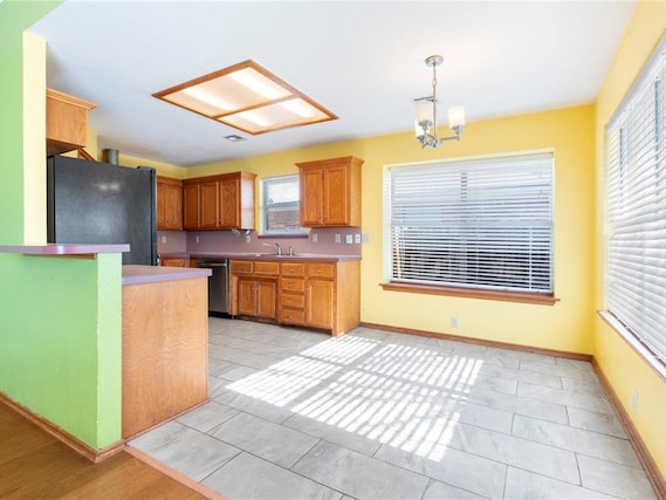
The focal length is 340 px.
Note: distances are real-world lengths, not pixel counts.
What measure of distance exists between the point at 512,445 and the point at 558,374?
1.41 meters

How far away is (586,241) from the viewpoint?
10.8 feet

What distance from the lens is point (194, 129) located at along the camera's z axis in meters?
4.02

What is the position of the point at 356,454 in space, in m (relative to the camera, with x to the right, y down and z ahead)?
(0.12, 1.08, 1.78)

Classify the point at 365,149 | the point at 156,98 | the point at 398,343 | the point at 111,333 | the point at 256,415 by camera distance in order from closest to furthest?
the point at 111,333 → the point at 256,415 → the point at 156,98 → the point at 398,343 → the point at 365,149

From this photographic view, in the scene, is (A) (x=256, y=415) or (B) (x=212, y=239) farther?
(B) (x=212, y=239)

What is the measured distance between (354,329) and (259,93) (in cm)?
293

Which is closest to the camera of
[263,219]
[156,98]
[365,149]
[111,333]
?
[111,333]

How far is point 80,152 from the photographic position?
9.89 feet

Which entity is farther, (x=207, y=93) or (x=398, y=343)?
(x=398, y=343)

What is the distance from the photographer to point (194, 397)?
225 centimetres

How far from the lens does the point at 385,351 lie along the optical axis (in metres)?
3.48

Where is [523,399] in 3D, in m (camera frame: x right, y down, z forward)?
(1.36, 1.07, 2.43)

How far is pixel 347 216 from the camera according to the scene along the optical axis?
430cm

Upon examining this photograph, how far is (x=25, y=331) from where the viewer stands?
2136 millimetres

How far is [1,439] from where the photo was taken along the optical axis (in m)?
1.87

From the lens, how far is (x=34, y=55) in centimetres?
216

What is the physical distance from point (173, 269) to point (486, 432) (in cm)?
221

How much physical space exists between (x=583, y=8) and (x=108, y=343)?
10.5ft

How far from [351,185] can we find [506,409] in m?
2.91

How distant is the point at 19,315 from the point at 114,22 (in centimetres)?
197

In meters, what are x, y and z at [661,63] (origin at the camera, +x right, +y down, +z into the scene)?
(1.67, -0.94, 1.74)

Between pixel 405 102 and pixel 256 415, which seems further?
pixel 405 102
